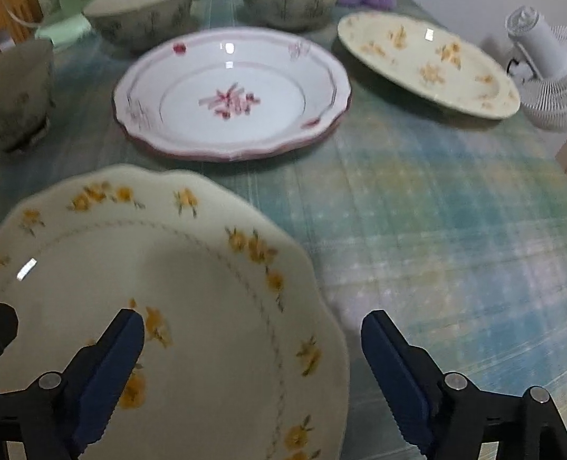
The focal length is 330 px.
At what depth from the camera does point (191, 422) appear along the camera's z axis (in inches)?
4.87

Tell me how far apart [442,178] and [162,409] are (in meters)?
0.234

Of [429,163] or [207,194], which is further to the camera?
[429,163]

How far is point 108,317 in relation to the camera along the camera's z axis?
0.146m

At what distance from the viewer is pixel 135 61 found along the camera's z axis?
11.31 inches

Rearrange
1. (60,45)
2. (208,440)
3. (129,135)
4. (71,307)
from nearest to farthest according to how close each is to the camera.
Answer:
(208,440) < (71,307) < (129,135) < (60,45)

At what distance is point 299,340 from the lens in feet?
0.430

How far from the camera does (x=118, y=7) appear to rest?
0.895 ft

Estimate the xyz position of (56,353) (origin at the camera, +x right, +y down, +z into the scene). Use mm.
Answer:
(-117, 66, 131)

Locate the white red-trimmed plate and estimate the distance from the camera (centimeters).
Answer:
(231,98), 24.3 centimeters

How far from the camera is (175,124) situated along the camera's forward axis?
22.3cm

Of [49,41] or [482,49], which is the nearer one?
[49,41]

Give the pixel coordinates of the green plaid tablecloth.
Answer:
(438, 209)

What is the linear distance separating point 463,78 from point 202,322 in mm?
360

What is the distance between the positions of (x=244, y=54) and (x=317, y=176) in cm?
14.7

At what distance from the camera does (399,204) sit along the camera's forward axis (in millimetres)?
206

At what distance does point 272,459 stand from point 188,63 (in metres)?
0.293

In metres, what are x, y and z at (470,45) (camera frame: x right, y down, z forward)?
(0.239, -0.225, 0.308)

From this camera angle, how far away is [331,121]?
19.4 centimetres
